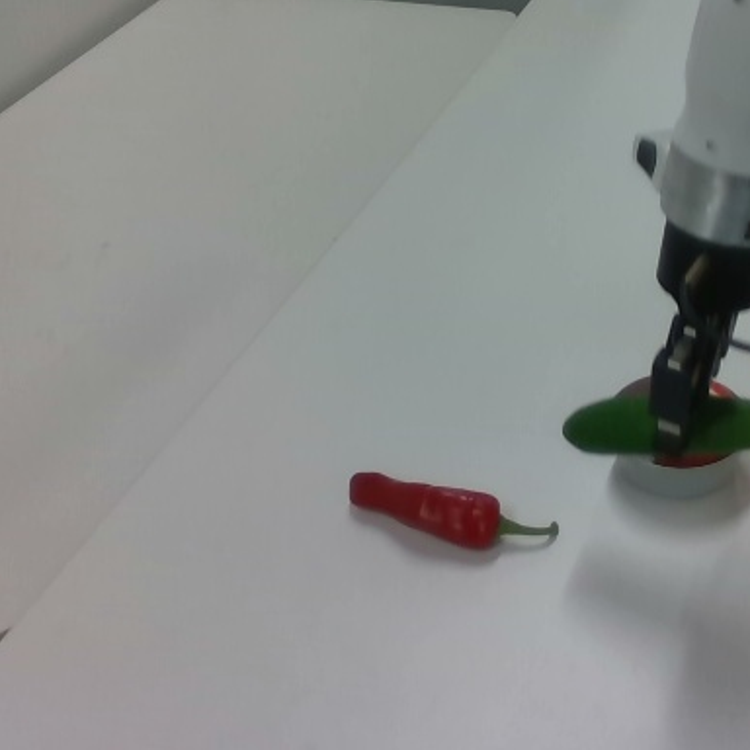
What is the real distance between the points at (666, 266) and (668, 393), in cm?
8.2
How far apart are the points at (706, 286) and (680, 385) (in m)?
0.066
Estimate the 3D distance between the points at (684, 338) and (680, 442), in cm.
9.2
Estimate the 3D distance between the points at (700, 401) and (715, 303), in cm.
13.2
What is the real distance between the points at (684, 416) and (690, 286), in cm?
9.2
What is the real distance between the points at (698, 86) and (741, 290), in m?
0.137
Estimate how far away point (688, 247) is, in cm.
74.9
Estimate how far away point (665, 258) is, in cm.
77.4
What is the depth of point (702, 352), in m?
0.782
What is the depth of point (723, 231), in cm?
72.5
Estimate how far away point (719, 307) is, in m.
0.760
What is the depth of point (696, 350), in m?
0.774
